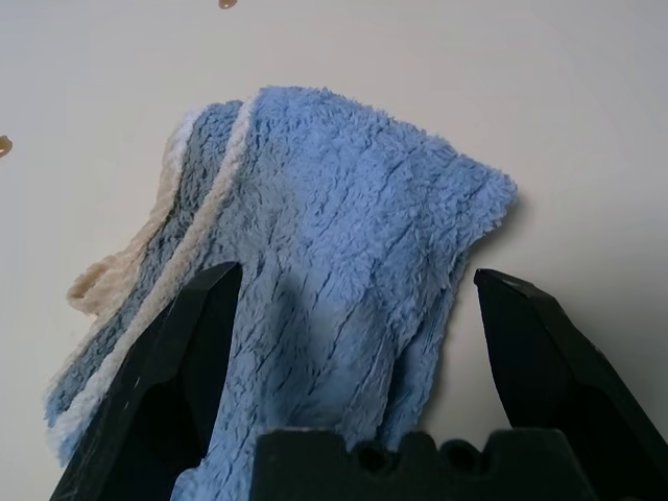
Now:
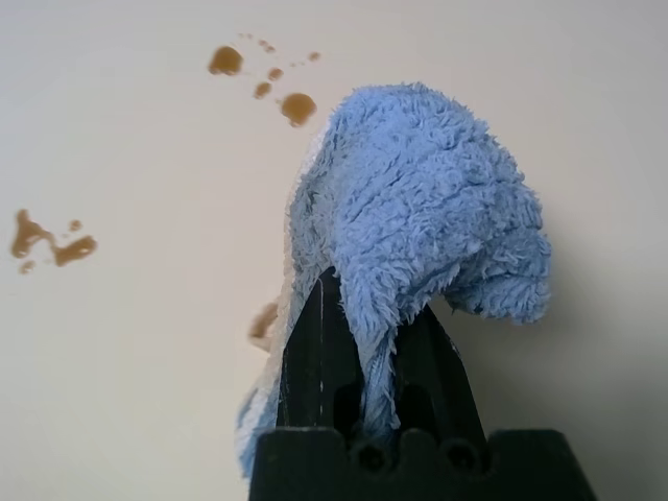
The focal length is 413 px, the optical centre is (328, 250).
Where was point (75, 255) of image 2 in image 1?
out of view
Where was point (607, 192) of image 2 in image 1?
[547, 57]
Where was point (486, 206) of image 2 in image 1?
moved
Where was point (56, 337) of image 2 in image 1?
out of view
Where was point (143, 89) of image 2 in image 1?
out of view
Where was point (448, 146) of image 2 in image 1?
moved
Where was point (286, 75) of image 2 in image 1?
out of view
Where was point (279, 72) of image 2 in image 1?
out of view
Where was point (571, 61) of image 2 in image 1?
out of view
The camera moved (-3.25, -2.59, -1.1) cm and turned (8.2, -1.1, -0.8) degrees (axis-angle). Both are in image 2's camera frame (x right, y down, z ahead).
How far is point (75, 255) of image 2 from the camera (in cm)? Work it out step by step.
Match in image 1: out of view, so can't triangulate
Estimated depth ≈ 24.5 cm
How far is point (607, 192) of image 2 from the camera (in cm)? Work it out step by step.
Match in image 1: (547, 57)
Lens distortion: small
Corrected for the turn = (547, 57) rotated by (-8.2, 1.1, 0.8) degrees = (547, 126)
Disparity in y = 126 − 192 = -66 px
Pixels from centre = 126 − 250 = -124 px
Depth = (focal length × move down − pixels from centre × move ahead) / disparity = (413 × (-2.59) − (-124) × (-1.1)) / (-66) = (-1069.67 − 136.4) / (-66) = -1206.07 / (-66) = 18.3 cm
